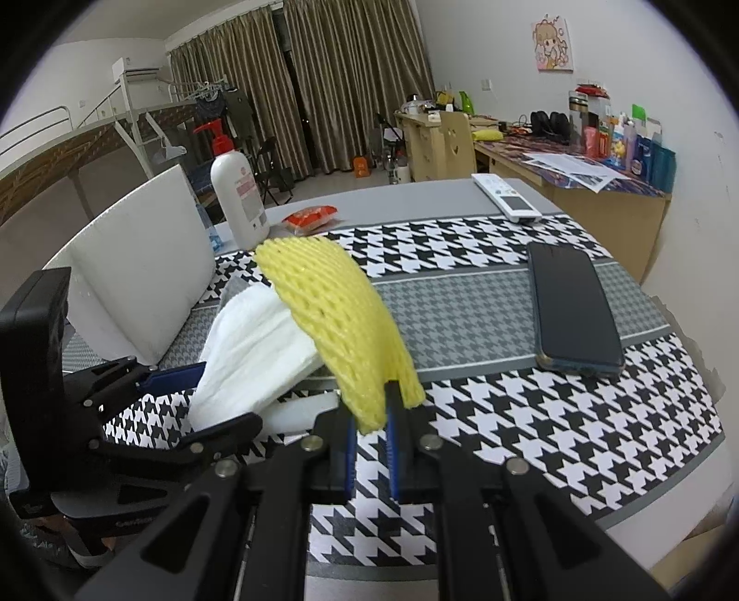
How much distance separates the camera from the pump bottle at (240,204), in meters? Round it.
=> 0.34
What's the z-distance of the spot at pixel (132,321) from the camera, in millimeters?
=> 202
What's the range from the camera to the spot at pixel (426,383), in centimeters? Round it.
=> 18
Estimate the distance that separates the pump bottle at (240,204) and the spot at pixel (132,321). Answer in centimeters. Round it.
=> 21
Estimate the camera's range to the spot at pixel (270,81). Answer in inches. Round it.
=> 99
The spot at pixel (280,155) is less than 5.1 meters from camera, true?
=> Yep.
